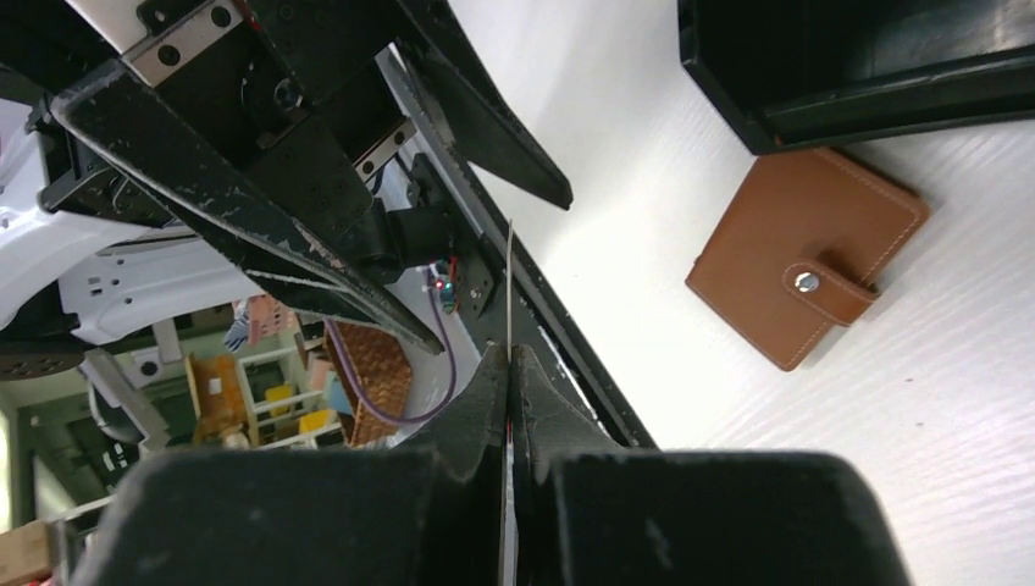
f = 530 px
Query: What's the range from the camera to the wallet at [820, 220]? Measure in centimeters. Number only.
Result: 24.5
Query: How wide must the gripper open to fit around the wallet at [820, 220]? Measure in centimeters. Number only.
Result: 8.3
